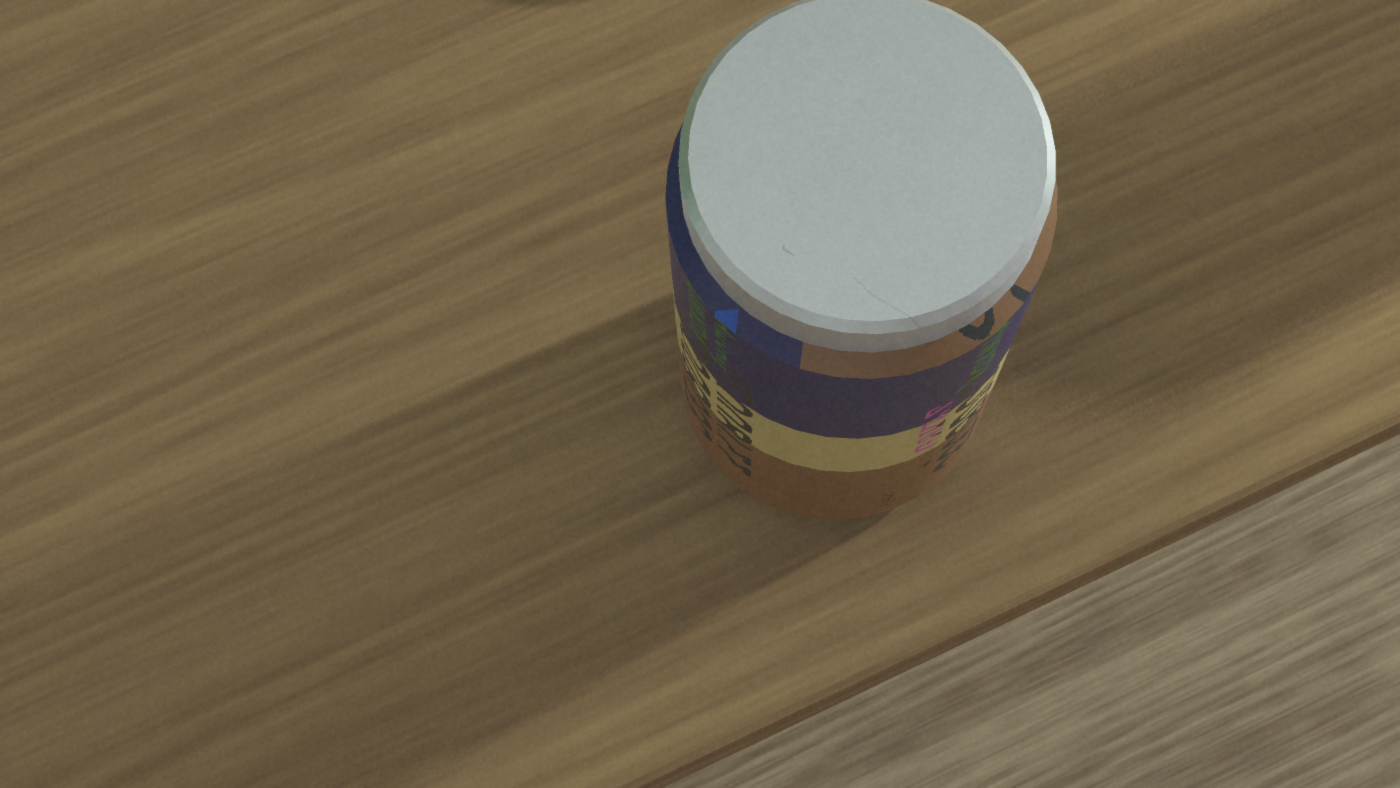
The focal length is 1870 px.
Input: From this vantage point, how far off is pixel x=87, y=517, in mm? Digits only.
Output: 510
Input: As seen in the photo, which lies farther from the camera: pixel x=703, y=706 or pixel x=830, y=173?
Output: pixel x=703, y=706
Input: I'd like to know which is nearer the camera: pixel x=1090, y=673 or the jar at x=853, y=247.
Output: jar at x=853, y=247
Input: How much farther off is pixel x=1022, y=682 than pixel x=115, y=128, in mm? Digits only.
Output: 834
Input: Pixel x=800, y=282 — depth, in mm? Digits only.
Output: 372
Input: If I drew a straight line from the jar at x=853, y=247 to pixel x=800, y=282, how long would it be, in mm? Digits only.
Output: 13
